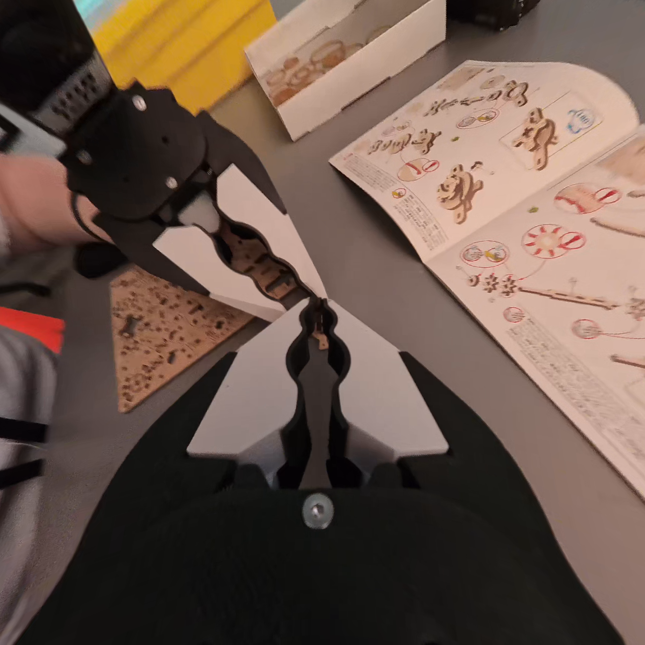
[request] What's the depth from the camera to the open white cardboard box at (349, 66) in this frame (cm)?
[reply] About 24.3 centimeters
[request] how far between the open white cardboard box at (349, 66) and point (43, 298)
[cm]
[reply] About 270.0 centimeters
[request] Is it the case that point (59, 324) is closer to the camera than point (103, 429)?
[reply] No
